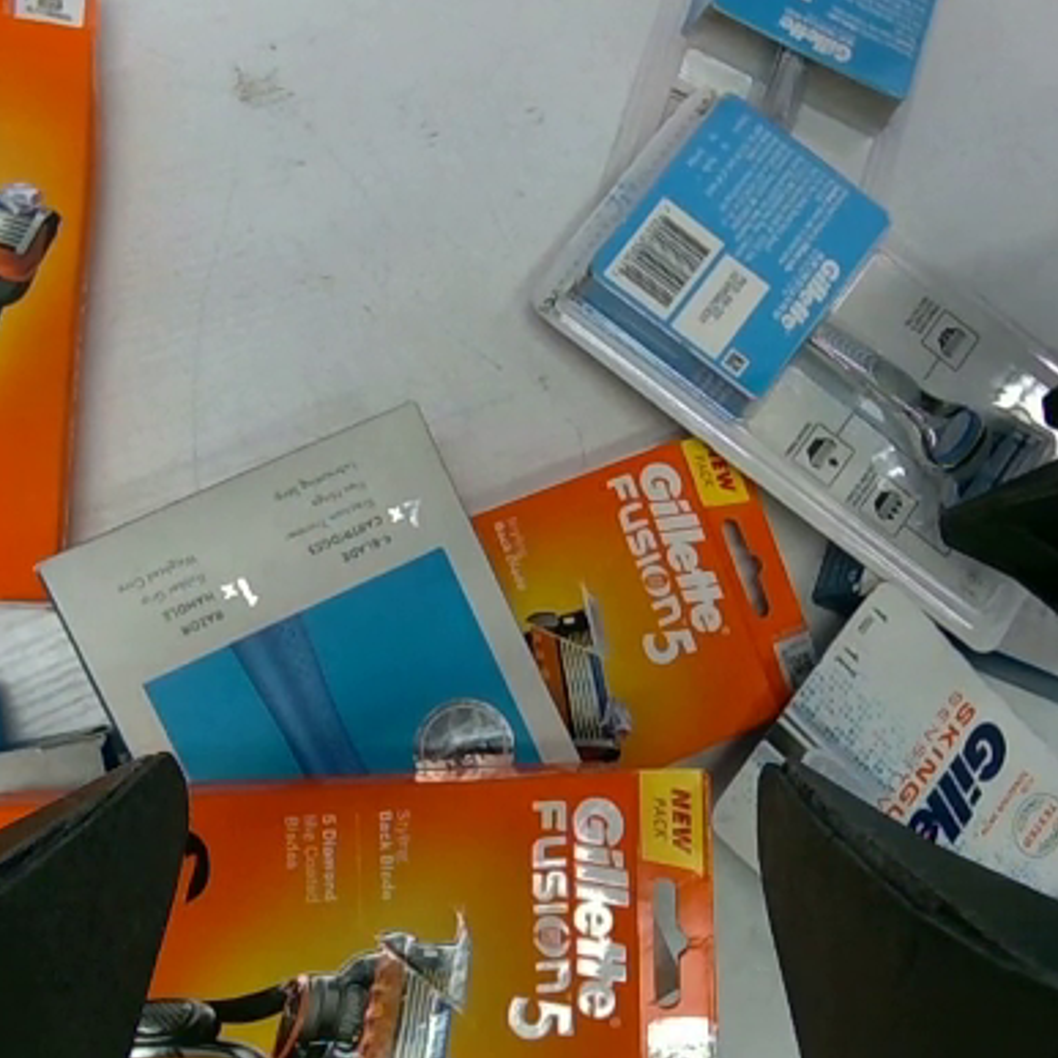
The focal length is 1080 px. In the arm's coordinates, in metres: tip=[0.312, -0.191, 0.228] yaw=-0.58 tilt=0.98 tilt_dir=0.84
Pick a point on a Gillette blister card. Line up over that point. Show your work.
Gillette blister card: pixel (427, 969)
Going straight down, the gripper lands at: (374, 756)
Offset right in the image ≈ 0.013 m
Offset up in the image ≈ -0.053 m
Image right, in the arm's axes = (cos(yaw), sin(yaw)) = (cos(-0.58), sin(-0.58)) = (0.836, -0.548)
Image up, in the arm's axes = (-sin(yaw), cos(yaw)) = (0.548, 0.836)
Move = offset right × image right + offset up × image up = 0.013 × (0.836, -0.548) + (-0.053) × (0.548, 0.836) = (-0.018, -0.051) m
Goal = tip + move = (0.312, -0.191) + (-0.018, -0.051) = (0.294, -0.242) m
Distance to move = √((-0.018)² + (-0.051)²) = 0.054 m
Lined up already (within 0.02 m)? 0.054 ≥ 0.02, so no
